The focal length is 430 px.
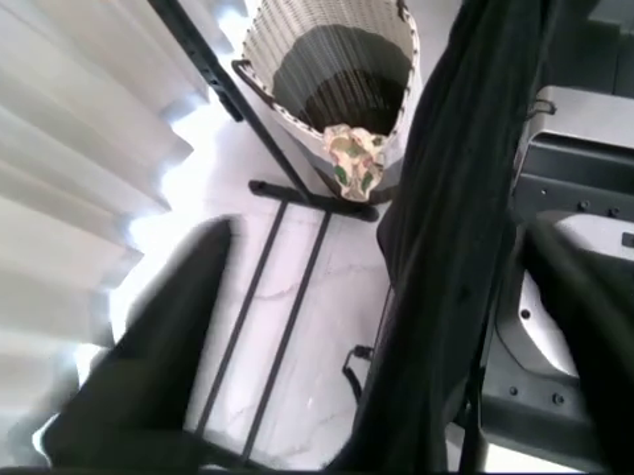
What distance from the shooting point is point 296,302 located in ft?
3.860

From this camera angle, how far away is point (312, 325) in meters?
1.146

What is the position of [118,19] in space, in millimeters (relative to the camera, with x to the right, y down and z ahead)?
(-517, -573, 1156)

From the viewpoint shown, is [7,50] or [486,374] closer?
[486,374]

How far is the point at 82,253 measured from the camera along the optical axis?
1.194 metres

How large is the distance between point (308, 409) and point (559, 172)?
879 mm

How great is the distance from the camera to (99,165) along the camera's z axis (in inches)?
46.64

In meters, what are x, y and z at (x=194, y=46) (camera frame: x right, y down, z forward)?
(-0.191, -0.302, 0.693)

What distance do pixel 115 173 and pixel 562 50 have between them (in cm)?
114.3

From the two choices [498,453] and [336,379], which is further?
[336,379]

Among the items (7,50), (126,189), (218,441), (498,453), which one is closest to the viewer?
(498,453)

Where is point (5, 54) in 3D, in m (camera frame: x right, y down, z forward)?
(-0.653, -0.386, 0.946)

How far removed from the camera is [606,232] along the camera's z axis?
35.1 cm

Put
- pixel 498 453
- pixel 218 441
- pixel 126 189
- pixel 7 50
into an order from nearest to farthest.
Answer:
pixel 498 453 < pixel 7 50 < pixel 218 441 < pixel 126 189

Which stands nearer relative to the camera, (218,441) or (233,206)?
(218,441)

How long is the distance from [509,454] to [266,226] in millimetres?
1040

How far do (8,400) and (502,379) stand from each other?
3.986 ft

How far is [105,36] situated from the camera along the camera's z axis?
3.743ft

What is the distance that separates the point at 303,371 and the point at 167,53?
1015 mm

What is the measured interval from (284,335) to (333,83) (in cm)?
72.0

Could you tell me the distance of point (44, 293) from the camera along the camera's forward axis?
1.131 metres

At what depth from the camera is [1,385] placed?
3.519ft

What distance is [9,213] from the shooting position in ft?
3.321
